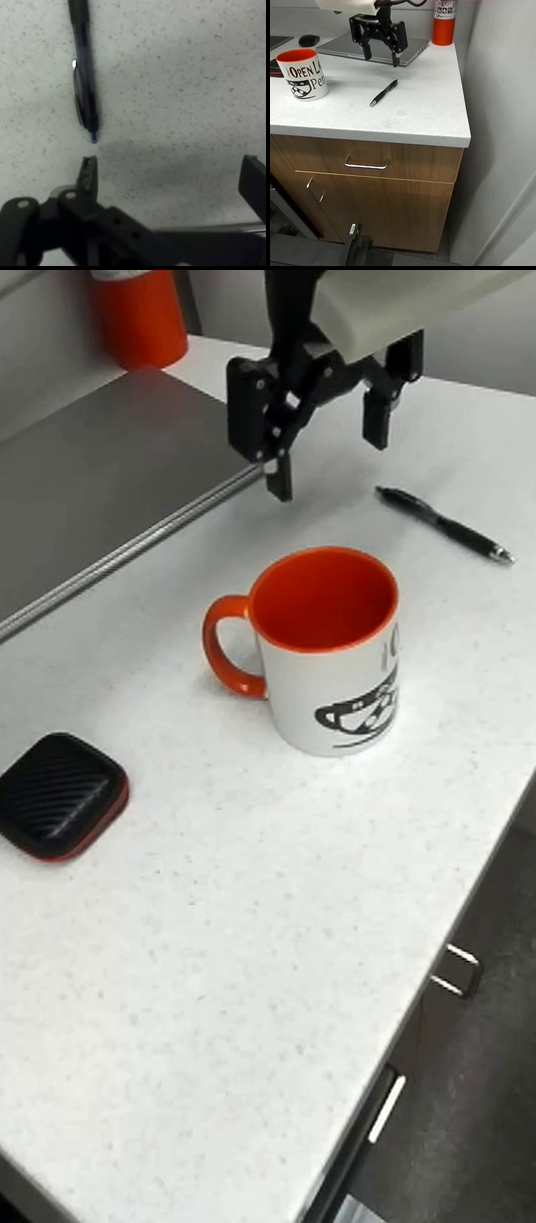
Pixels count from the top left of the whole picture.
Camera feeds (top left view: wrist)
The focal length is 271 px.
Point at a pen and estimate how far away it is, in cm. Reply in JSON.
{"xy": [85, 70], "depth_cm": 17.8}
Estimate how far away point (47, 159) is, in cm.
21.0
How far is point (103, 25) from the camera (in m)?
0.170
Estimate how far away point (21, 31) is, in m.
0.171
